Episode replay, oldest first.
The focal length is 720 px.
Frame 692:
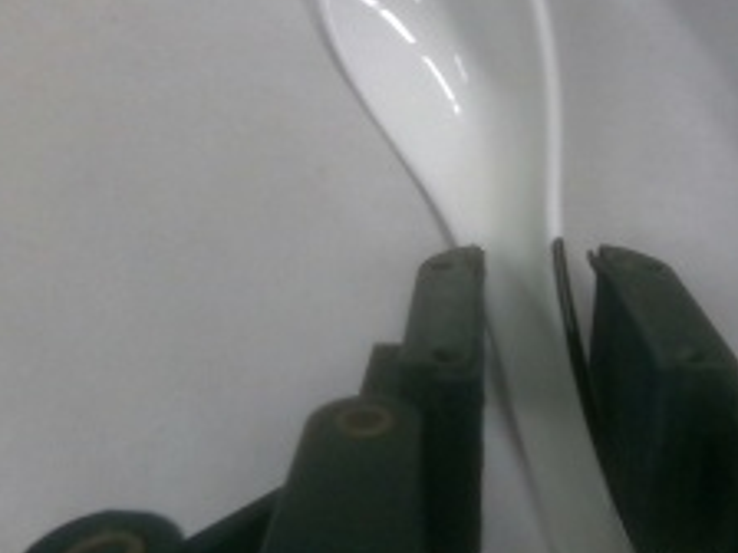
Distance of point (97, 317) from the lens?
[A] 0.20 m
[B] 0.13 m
[B] 0.13 m
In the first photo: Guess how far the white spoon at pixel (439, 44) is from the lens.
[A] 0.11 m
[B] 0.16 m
[A] 0.11 m
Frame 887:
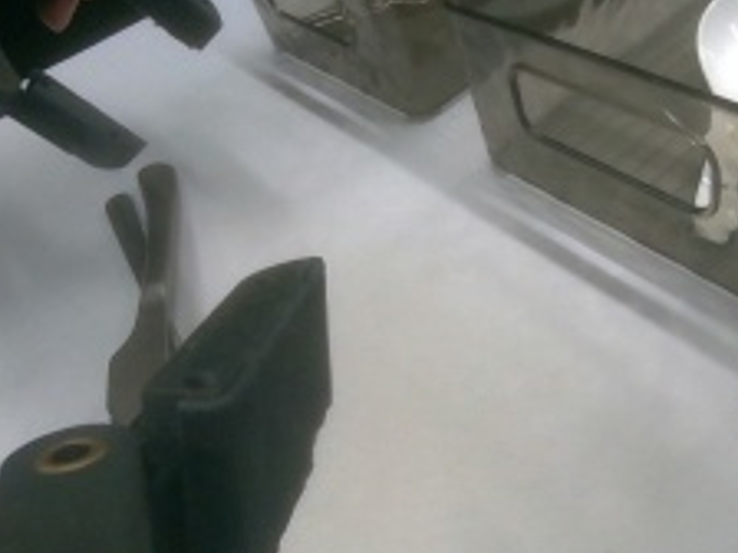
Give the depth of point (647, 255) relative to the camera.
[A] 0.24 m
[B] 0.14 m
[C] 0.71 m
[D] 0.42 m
[A] 0.24 m
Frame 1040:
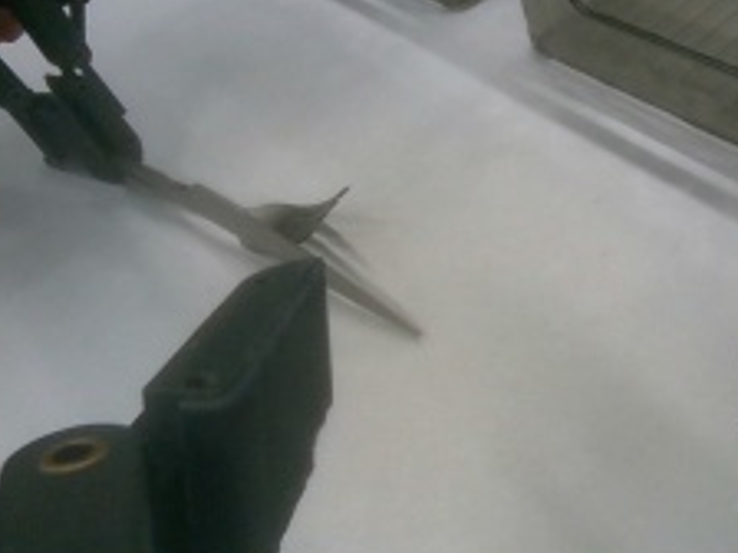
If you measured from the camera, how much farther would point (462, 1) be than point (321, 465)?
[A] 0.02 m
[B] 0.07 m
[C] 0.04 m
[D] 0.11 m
[D] 0.11 m
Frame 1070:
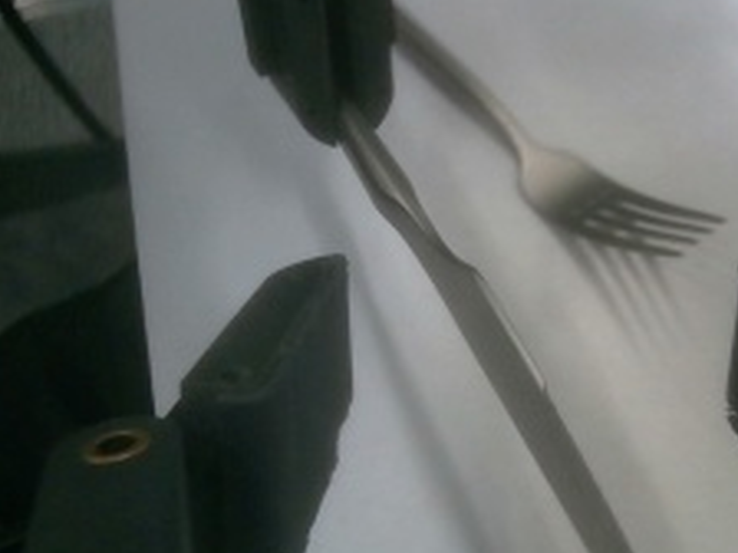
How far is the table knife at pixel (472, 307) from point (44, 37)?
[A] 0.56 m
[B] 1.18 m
[B] 1.18 m
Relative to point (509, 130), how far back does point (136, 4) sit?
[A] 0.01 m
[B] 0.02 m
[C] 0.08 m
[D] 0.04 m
[D] 0.04 m
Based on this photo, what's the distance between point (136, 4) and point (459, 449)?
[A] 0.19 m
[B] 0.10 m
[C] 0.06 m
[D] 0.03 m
[A] 0.19 m
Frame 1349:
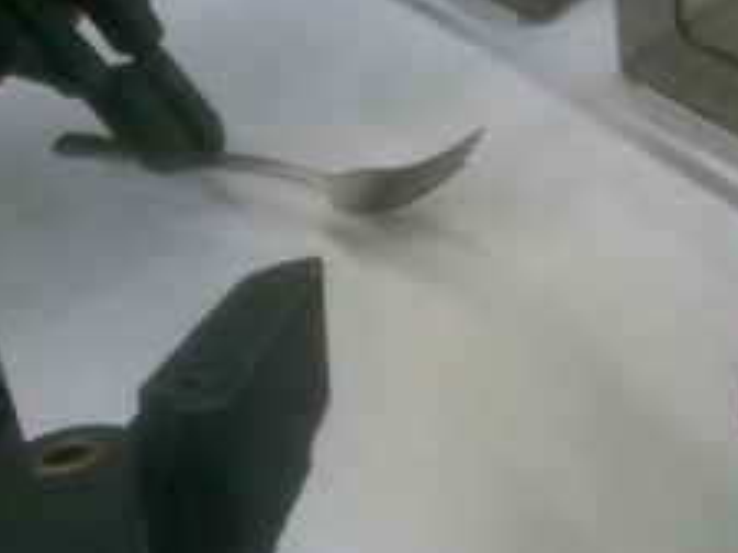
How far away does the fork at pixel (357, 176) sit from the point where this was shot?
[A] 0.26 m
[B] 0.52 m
[A] 0.26 m
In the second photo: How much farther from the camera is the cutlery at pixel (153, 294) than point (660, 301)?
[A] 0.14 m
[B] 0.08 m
[B] 0.08 m
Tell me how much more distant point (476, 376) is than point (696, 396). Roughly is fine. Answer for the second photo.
0.03 m
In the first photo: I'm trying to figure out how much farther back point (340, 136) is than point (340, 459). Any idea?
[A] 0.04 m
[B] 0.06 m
[B] 0.06 m
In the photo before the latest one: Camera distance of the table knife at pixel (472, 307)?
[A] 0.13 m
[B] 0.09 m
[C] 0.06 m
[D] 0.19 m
[D] 0.19 m
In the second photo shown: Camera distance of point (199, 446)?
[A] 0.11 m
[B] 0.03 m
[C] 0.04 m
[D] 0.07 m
[D] 0.07 m
